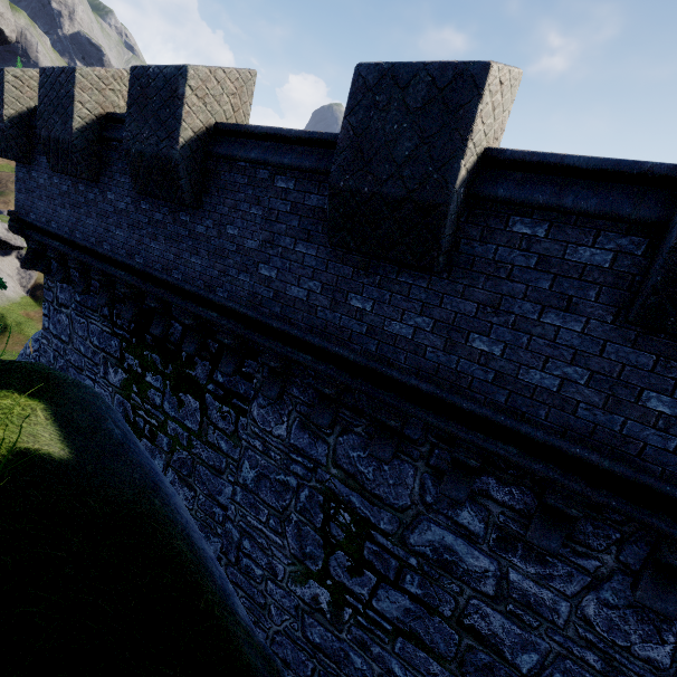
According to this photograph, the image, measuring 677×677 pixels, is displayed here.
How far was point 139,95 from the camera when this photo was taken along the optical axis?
5.24m

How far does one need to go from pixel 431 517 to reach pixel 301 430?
224cm

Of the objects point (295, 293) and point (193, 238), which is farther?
point (193, 238)

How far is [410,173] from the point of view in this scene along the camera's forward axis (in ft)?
11.0

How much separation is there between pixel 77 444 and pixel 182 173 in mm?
4155

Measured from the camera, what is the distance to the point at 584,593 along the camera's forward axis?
394 cm

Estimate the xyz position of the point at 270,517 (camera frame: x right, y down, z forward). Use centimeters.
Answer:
(-117, 309, 623)

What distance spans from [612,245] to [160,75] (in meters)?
5.99

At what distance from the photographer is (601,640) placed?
3.92 metres

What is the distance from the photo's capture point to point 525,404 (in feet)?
11.7

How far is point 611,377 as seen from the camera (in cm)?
320

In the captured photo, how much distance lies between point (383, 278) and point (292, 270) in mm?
1345

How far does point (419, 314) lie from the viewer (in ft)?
13.2

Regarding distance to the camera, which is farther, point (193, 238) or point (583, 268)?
point (193, 238)

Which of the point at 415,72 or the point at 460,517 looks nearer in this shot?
the point at 415,72

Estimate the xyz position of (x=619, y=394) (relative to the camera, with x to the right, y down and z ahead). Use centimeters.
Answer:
(249, 50, 318)

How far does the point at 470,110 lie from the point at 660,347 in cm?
258

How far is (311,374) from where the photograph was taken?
5.47 m

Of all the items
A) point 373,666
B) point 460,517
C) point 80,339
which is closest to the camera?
point 460,517

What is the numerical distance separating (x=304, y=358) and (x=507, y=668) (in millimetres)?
4582

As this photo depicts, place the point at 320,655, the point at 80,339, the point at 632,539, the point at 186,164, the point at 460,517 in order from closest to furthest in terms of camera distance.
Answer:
the point at 632,539 → the point at 460,517 → the point at 186,164 → the point at 320,655 → the point at 80,339

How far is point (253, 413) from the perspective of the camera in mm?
6183

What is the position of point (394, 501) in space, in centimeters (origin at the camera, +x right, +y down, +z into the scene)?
(78, 224, 499)
